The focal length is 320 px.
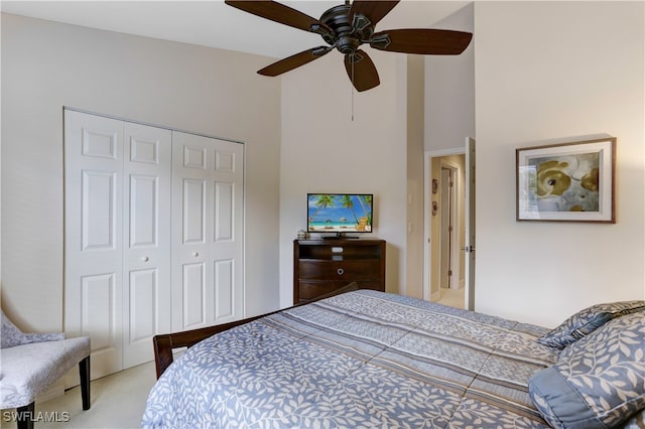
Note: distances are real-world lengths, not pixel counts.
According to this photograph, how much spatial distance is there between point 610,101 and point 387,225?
2130mm

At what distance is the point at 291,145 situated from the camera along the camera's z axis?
376 centimetres

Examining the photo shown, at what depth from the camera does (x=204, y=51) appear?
301 cm

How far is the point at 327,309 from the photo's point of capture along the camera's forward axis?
1.78 meters

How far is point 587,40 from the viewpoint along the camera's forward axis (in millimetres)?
2188

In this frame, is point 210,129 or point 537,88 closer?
point 537,88

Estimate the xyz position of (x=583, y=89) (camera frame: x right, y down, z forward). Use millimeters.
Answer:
(1786, -860, 2203)

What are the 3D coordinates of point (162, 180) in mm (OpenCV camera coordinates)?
(-1379, -292, 2775)

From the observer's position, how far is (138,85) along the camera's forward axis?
260cm

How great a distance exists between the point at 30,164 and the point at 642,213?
12.9 ft

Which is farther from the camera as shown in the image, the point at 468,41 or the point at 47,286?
the point at 47,286

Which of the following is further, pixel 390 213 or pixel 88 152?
pixel 390 213

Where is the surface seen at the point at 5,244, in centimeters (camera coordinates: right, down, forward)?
(-198, 19, 201)

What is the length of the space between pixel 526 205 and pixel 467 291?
864mm

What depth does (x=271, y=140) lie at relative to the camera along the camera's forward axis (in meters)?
3.66

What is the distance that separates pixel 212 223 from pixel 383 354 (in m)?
2.36

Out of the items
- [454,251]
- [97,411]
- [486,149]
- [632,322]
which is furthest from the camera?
[454,251]

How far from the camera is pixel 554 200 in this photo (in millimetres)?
2303

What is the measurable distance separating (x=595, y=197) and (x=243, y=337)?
237 cm

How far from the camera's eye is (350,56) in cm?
177

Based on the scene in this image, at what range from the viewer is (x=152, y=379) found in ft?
8.04

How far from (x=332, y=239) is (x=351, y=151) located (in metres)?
1.06

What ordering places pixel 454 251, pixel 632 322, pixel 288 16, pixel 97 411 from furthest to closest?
pixel 454 251 → pixel 97 411 → pixel 288 16 → pixel 632 322
